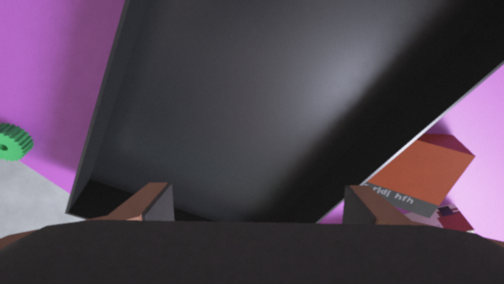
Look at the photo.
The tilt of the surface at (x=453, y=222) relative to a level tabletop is 90°.
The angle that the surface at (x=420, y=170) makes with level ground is 25°.
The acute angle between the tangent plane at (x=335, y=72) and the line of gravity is 90°.
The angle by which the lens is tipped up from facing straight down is 37°.
